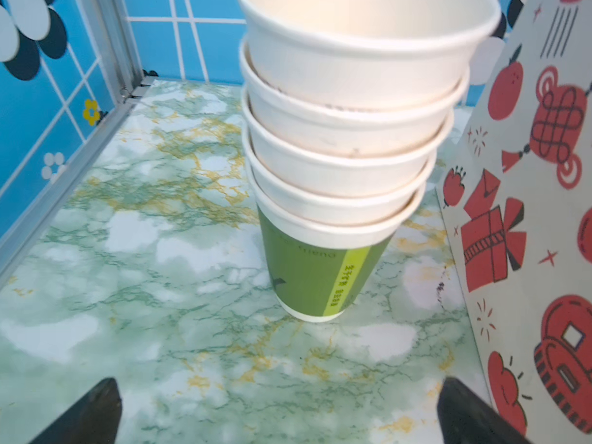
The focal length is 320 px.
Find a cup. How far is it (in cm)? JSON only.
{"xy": [403, 44], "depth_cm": 8.6}
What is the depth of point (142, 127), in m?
0.367
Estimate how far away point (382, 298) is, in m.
0.237
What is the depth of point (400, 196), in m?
0.127
